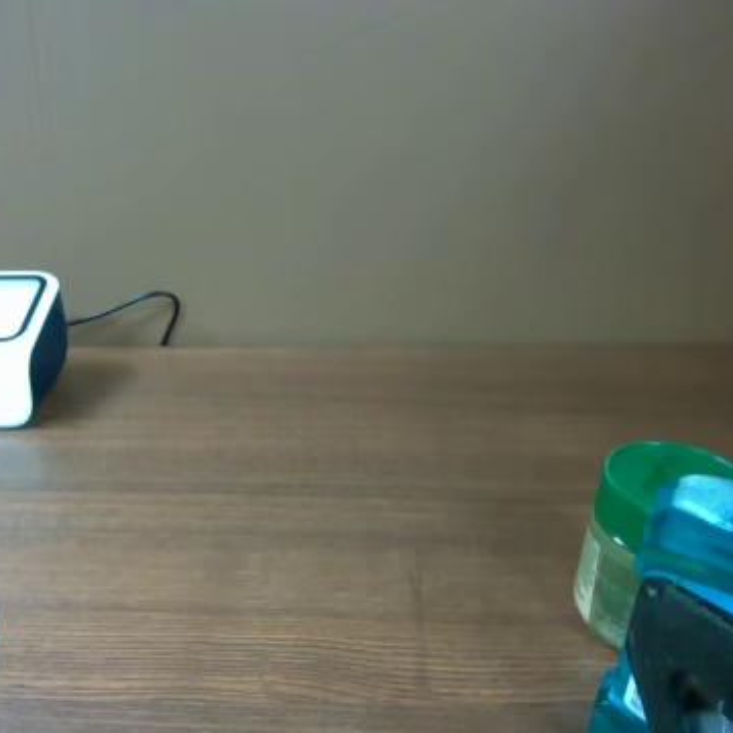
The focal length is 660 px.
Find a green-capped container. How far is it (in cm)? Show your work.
Pixel: (646, 465)
Endpoints: (576, 605), (687, 447)
Apparent size = √((687 - 576)² + (605 - 447)²) = 193 px
True size ≈ 9.4 cm
Distance from the camera = focal length × true size / apparent size = 660 × 9.4 / 193 = 32.1 cm
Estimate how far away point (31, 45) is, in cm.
53.3
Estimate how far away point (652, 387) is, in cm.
55.2
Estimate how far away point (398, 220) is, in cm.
59.5
